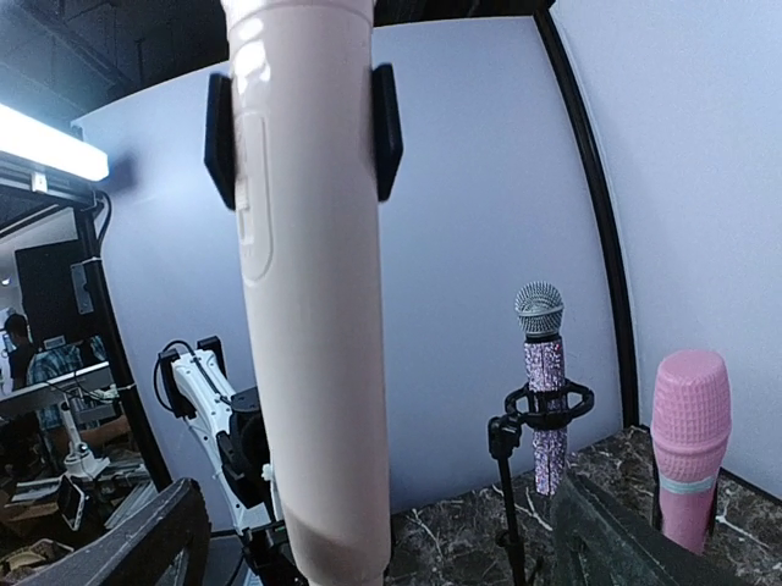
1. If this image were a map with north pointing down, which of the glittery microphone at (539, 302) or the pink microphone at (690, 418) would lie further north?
the pink microphone
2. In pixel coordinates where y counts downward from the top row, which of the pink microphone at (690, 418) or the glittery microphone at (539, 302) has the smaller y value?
the glittery microphone
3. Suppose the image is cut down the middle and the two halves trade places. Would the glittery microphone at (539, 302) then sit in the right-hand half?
no
